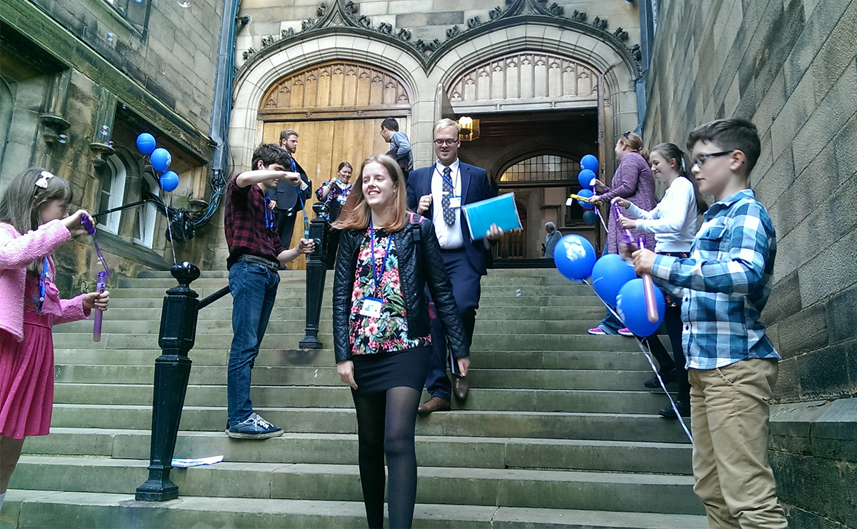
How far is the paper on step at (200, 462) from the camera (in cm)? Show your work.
Opposite edges: (171, 463), (222, 460)
Physical size ~ 29.4 cm
Apparent size = sqrt((222 - 171)**2 + (463 - 460)**2) = 51 px
Focal length ~ 650 px
Distance = focal length * physical size / apparent size = 650 * 29.4 / 51 = 374.7 cm
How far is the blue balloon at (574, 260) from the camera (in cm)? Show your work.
Opposite edges: (574, 234), (574, 281)
Physical size ~ 30.0 cm
Apparent size = 281 - 234 = 47 px
Distance = focal length * physical size / apparent size = 650 * 30.0 / 47 = 414.9 cm
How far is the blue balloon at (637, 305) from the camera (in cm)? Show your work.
Opposite edges: (641, 278), (641, 337)
Physical size ~ 31.4 cm
Apparent size = 337 - 278 = 59 px
Distance = focal length * physical size / apparent size = 650 * 31.4 / 59 = 345.9 cm
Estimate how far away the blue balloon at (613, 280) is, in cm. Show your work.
Opposite edges: (631, 262), (603, 300)
Physical size ~ 28.7 cm
Apparent size = sqrt((631 - 603)**2 + (300 - 262)**2) = 47 px
Distance = focal length * physical size / apparent size = 650 * 28.7 / 47 = 396.9 cm
